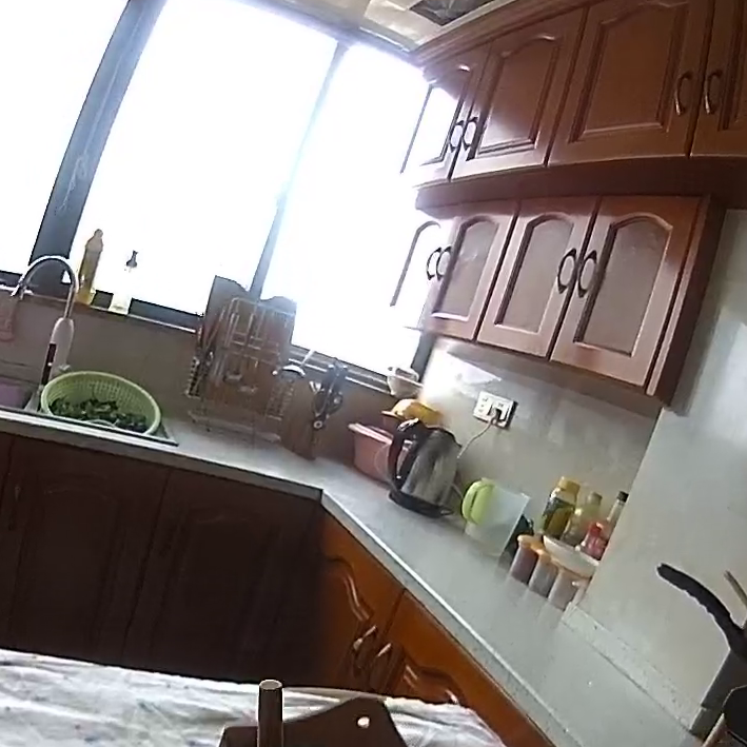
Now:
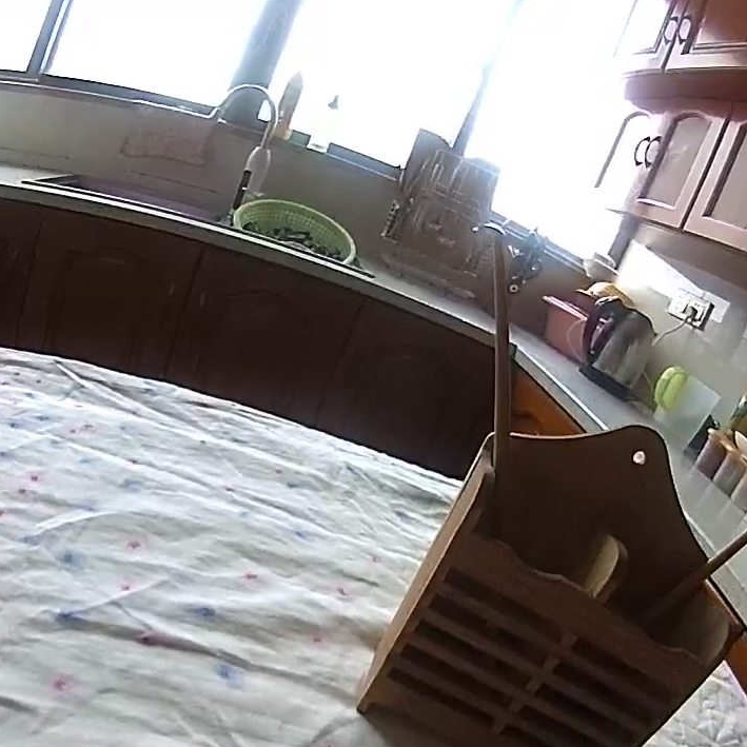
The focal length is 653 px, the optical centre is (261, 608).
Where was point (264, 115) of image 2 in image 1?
[66, 281]
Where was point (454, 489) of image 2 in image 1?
[242, 705]
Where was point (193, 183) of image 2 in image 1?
[3, 359]
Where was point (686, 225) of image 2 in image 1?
[479, 336]
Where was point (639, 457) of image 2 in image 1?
[363, 722]
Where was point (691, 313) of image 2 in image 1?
[496, 414]
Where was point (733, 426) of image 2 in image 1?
[544, 526]
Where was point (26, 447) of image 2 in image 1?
out of view
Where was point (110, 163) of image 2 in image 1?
out of view
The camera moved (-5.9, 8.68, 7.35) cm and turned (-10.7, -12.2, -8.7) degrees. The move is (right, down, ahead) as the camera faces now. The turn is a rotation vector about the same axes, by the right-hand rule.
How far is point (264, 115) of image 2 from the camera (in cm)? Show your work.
In image 1: (66, 281)
Lens distortion: too large to triangulate
Estimated depth ≈ 140.6 cm
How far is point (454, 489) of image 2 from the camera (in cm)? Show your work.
In image 1: (242, 705)
Lens distortion: too large to triangulate
Estimated depth ≈ 57.6 cm
